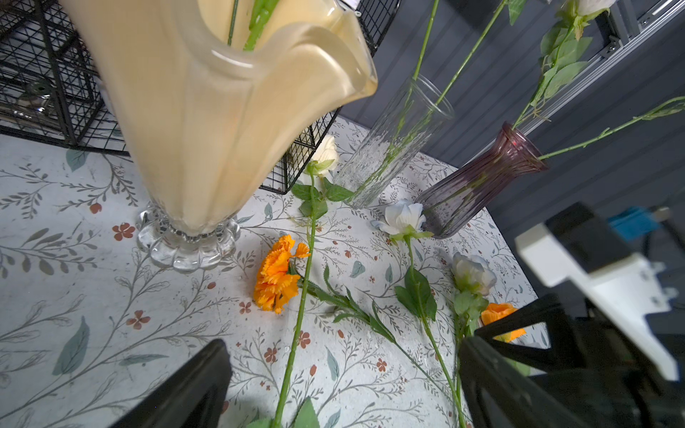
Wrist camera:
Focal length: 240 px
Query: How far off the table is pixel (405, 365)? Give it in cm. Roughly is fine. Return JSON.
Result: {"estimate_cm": 0}
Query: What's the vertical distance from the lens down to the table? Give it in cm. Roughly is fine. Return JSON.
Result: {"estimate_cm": 26}
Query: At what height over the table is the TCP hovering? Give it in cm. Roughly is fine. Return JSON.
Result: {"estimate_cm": 17}
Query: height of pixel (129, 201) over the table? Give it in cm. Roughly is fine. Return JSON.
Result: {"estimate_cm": 0}
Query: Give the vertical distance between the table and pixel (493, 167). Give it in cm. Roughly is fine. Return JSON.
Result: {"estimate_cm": 16}
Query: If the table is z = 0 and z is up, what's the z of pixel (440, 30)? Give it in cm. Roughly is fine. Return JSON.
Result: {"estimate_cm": 23}
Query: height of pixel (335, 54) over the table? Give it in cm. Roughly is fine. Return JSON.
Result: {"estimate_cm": 22}
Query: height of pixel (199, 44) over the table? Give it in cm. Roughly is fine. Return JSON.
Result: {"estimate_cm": 22}
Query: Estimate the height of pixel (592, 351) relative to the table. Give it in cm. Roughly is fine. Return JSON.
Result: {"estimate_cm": 19}
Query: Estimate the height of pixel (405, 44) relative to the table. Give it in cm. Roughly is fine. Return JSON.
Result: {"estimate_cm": 17}
